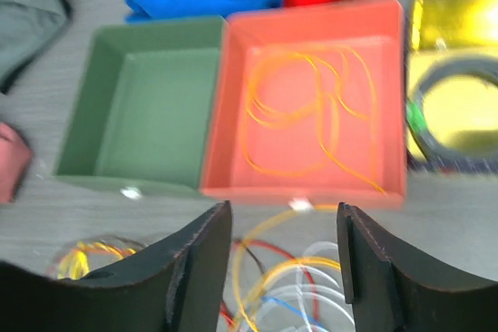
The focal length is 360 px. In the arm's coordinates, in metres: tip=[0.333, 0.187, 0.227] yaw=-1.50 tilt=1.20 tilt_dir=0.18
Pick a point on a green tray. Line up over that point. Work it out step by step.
Green tray: at (136, 135)
Going straight down, the gripper lands at: (349, 254)
Gap right in the picture ≈ -0.259 m
Gap up in the picture ≈ 0.151 m
Picture right, in the arm's axes = (cos(yaw), sin(yaw)) = (cos(-1.50), sin(-1.50)) = (0.071, -0.997)
Picture up, in the arm's axes = (-sin(yaw), cos(yaw)) = (0.997, 0.071)
Move = gap right × picture right + gap up × picture up = -0.259 × (0.071, -0.997) + 0.151 × (0.997, 0.071) = (0.132, 0.269) m
Target = tip + move = (0.333, 0.187) + (0.132, 0.269) = (0.465, 0.456) m
Length of the move = √(0.132² + 0.269²) = 0.300 m
Lined up to begin with (within 0.02 m)? 0.300 ≥ 0.02, so no
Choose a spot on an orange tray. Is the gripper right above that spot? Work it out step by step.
Orange tray: at (349, 40)
Going straight down, the gripper lands at: (349, 254)
Gap right in the picture ≈ 0.013 m
Gap up in the picture ≈ 0.236 m
Picture right, in the arm's axes = (cos(yaw), sin(yaw)) = (cos(-1.50), sin(-1.50)) = (0.071, -0.997)
Picture up, in the arm's axes = (-sin(yaw), cos(yaw)) = (0.997, 0.071)
Move = gap right × picture right + gap up × picture up = 0.013 × (0.071, -0.997) + 0.236 × (0.997, 0.071) = (0.236, 0.004) m
Target = tip + move = (0.333, 0.187) + (0.236, 0.004) = (0.569, 0.191) m
Length of the move = √(0.236² + 0.004²) = 0.236 m
Lined up (within 0.02 m)? 0.236 ≥ 0.02, so no
